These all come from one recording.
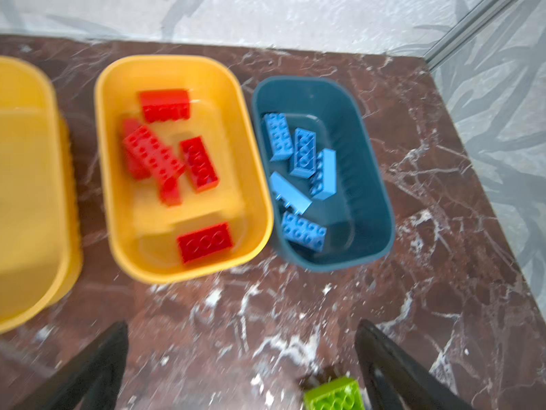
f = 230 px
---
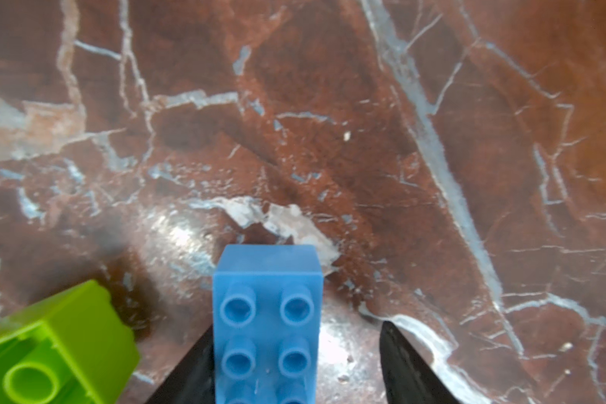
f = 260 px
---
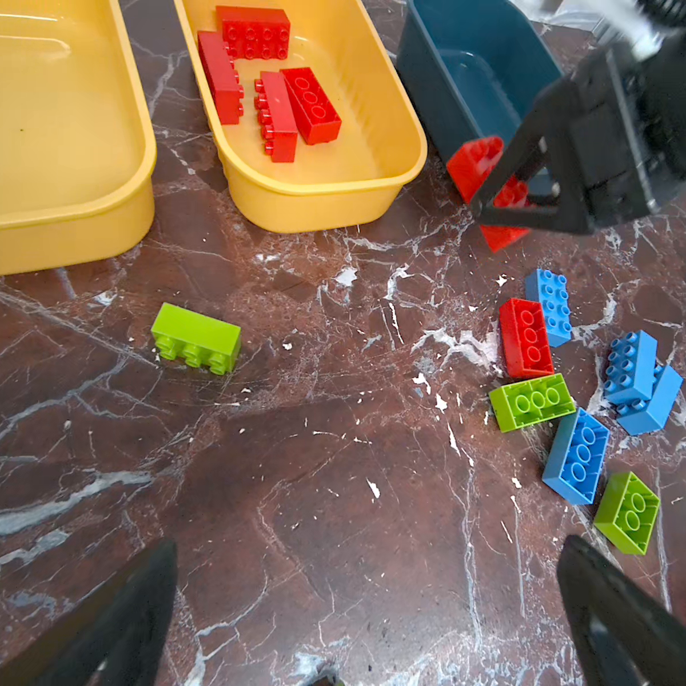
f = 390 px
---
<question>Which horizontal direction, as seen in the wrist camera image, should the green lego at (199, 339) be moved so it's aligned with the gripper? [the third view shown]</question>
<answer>right</answer>
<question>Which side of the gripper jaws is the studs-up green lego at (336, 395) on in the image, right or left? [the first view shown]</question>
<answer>right</answer>
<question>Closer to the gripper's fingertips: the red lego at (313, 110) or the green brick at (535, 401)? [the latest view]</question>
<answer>green brick</answer>
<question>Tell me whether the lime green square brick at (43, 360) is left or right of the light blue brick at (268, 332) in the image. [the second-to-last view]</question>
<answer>left</answer>
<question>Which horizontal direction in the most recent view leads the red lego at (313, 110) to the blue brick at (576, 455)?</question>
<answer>right</answer>
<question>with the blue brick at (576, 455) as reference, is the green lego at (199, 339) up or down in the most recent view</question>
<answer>up</answer>
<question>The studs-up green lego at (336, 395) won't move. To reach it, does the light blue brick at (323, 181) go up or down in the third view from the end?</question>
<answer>down</answer>
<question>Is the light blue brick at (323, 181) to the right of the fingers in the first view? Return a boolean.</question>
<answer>True</answer>
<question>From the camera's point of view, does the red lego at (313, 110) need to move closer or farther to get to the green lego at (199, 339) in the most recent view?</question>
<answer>closer</answer>
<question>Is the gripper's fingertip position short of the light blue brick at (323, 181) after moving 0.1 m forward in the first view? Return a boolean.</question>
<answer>True</answer>
